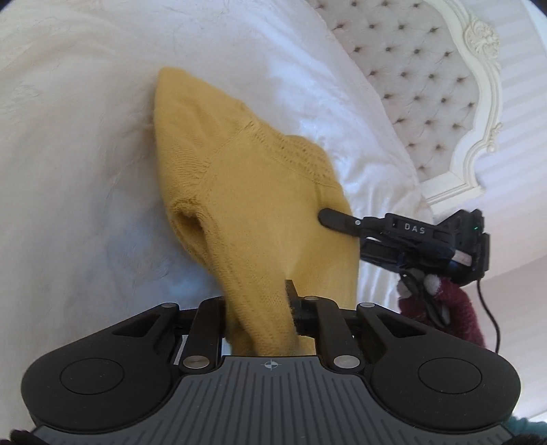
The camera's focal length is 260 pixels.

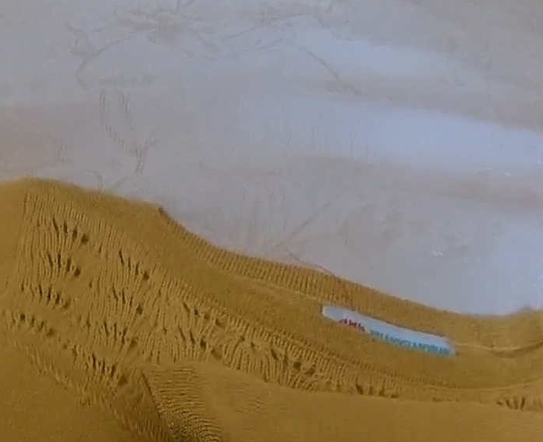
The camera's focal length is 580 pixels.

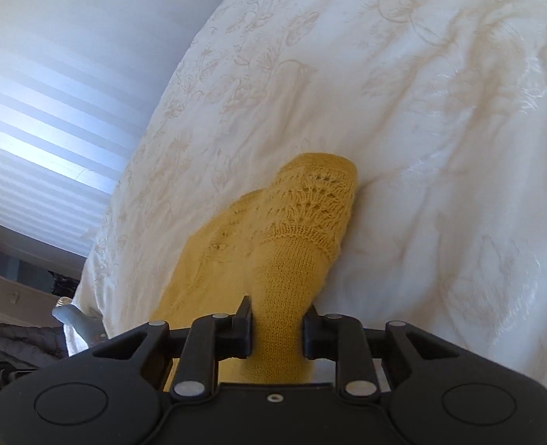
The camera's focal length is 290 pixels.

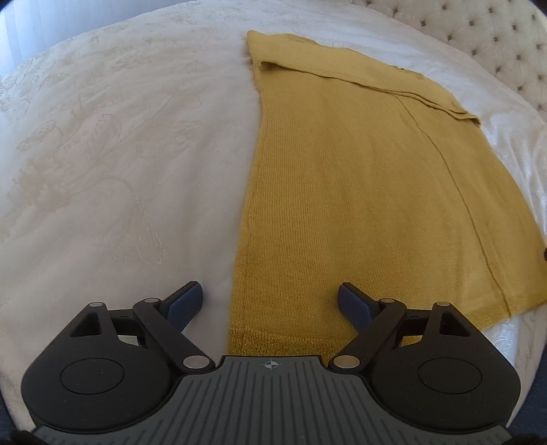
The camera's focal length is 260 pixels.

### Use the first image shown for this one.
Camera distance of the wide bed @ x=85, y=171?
Close to 101 mm.

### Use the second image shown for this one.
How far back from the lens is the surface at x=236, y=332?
193 mm, roughly.

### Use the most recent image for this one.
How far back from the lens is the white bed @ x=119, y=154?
It's about 171 mm away.

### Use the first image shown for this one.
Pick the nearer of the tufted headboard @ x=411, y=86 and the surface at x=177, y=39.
Should be the surface at x=177, y=39.

